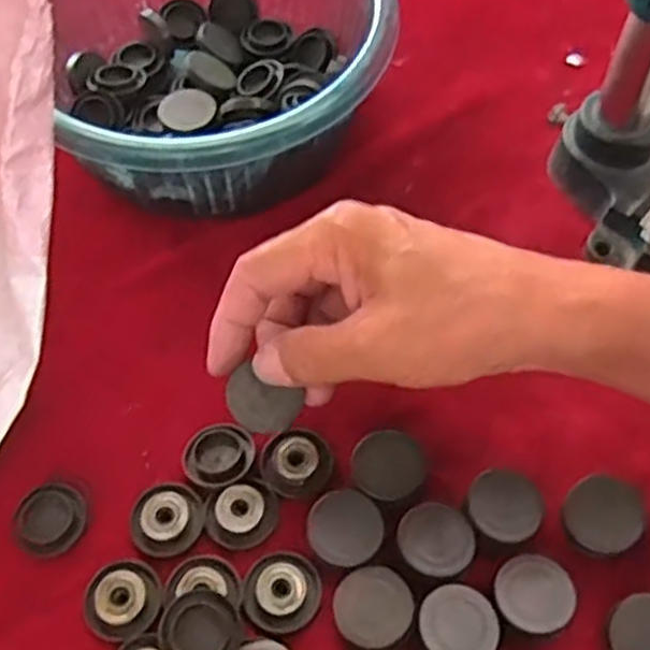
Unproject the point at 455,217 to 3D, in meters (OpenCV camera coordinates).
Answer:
(0.074, -0.061, 0.463)

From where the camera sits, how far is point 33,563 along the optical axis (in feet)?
1.198

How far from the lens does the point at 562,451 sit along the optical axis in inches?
15.30

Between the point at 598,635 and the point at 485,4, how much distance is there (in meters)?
0.409

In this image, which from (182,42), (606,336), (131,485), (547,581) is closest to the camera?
(606,336)

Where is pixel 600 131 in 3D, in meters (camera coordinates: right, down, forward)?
(0.145, -0.102, 0.430)

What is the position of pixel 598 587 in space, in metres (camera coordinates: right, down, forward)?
(0.118, 0.113, 0.359)

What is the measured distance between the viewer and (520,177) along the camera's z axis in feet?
1.567

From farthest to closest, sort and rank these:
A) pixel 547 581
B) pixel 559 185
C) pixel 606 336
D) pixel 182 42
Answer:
1. pixel 182 42
2. pixel 559 185
3. pixel 547 581
4. pixel 606 336

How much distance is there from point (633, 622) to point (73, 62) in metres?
0.423

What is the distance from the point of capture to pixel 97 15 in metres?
0.502

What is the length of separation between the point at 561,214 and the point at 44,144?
0.280 m

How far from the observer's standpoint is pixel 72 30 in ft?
1.639

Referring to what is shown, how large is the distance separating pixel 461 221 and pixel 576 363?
0.588ft

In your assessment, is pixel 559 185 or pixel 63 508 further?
pixel 559 185

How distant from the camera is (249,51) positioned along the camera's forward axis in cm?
50.9

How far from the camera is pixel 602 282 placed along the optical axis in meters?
0.295

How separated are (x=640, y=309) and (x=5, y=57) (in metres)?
0.283

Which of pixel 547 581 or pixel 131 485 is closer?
pixel 547 581

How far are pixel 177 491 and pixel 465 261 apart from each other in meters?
0.174

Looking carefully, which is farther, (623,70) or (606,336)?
(623,70)

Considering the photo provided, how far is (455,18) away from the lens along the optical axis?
552mm

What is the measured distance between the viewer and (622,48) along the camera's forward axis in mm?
396
